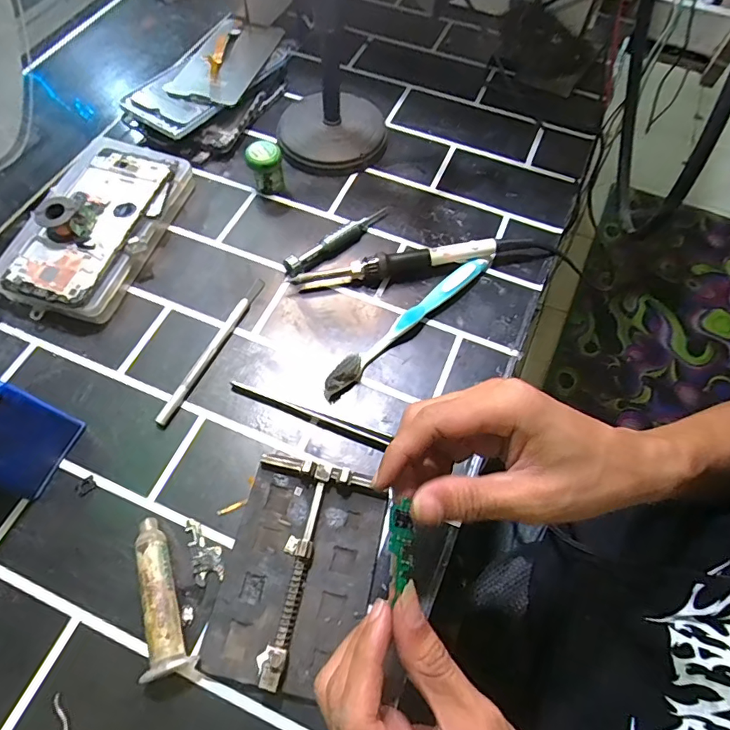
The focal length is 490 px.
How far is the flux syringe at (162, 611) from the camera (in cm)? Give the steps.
Edges: (153, 517), (159, 678)
Real span across the line of sight ≈ 9.6 cm
Span in pixels = sqrt((159 - 153)^2 + (678 - 517)^2) = 161 px
Distance = focal length * real span / span in pixels = 490 * 9.6 / 161 = 29.2 cm
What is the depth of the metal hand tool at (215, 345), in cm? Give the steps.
Edges: (261, 281), (158, 426)
Real span across the line of sight ≈ 13.7 cm
Span in pixels = sqrt((261 - 158)^2 + (426 - 281)^2) = 178 px
Distance = focal length * real span / span in pixels = 490 * 13.7 / 178 = 37.7 cm
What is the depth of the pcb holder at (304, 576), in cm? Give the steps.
Edges: (332, 465), (265, 691)
Real span across the line of sight ≈ 14.4 cm
Span in pixels = sqrt((332 - 265)^2 + (691 - 465)^2) = 236 px
Distance = focal length * real span / span in pixels = 490 * 14.4 / 236 = 29.9 cm
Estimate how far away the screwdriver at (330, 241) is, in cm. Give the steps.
Edges: (285, 272), (386, 214)
Real span across the line of sight ≈ 10.1 cm
Span in pixels = sqrt((386 - 285)^2 + (272 - 214)^2) = 116 px
Distance = focal length * real span / span in pixels = 490 * 10.1 / 116 = 42.7 cm
